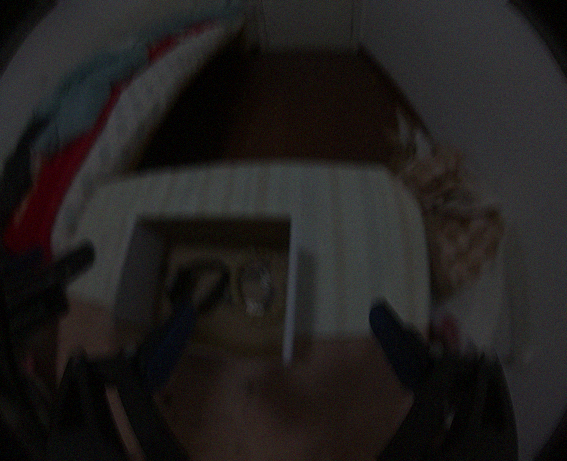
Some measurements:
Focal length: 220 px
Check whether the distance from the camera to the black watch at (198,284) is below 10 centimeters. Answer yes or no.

No

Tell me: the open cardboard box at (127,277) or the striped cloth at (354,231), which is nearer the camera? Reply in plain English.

Pretty sure it's the open cardboard box.

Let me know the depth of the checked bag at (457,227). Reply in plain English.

48.8 centimeters, roughly.

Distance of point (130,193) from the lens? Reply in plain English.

Maybe 30.6 centimeters.

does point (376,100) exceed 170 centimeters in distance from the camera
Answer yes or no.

No

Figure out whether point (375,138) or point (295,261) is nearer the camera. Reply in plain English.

point (295,261)

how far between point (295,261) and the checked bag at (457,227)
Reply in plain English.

59.9 centimeters or so.

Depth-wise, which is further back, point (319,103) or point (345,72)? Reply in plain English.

Point (345,72) is farther.

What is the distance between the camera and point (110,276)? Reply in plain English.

Roughly 25.1 centimeters.

